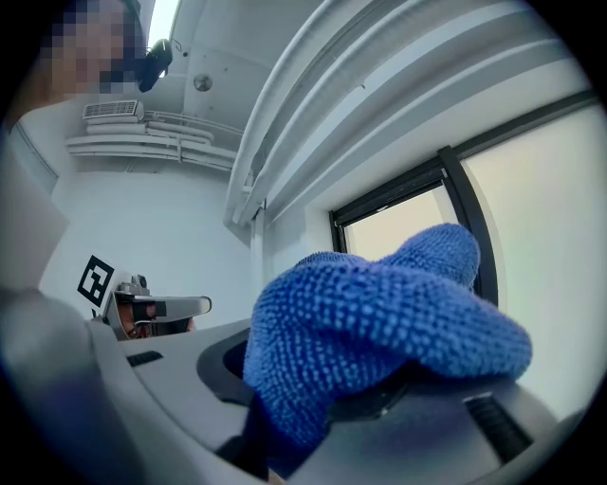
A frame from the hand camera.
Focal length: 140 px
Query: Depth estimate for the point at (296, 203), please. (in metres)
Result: It's about 1.246 metres away.
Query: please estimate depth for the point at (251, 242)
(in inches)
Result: Approximately 60.9 inches.
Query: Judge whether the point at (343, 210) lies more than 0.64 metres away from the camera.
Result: yes
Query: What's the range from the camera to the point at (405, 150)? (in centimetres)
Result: About 56.4 centimetres.
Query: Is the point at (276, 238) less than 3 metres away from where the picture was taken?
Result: yes
